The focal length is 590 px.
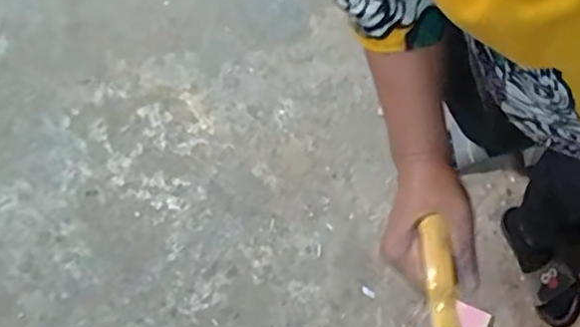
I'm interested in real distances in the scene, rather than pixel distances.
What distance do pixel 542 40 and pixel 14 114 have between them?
1.38 m

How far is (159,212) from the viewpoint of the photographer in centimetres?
133.7

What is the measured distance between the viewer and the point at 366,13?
43.3 centimetres

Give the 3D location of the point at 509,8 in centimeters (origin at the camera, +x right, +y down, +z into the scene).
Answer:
(10.8, -7.7, 27.6)

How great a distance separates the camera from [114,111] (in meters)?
1.42

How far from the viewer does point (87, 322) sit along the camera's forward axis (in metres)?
1.30

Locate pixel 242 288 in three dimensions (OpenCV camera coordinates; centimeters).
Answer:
(-8.9, 25.3, 125.7)

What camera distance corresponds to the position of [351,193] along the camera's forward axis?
49.48 inches

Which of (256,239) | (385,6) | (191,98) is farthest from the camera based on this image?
(191,98)

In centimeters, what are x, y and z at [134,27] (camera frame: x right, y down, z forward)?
(-35.2, -31.9, 146.9)

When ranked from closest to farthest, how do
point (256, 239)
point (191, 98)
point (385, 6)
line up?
point (385, 6), point (256, 239), point (191, 98)

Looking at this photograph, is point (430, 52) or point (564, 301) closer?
point (430, 52)

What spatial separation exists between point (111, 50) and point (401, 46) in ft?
3.77

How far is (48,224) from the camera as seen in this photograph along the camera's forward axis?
1378 mm

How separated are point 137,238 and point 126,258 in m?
0.04

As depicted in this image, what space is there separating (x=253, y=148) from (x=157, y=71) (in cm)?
29.9

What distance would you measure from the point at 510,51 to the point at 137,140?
1.16 m

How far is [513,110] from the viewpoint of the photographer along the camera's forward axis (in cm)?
49.1

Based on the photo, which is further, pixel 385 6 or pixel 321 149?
pixel 321 149

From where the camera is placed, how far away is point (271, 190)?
128.5 centimetres

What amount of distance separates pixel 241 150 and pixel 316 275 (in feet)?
1.05

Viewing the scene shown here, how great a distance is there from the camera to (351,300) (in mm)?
1201
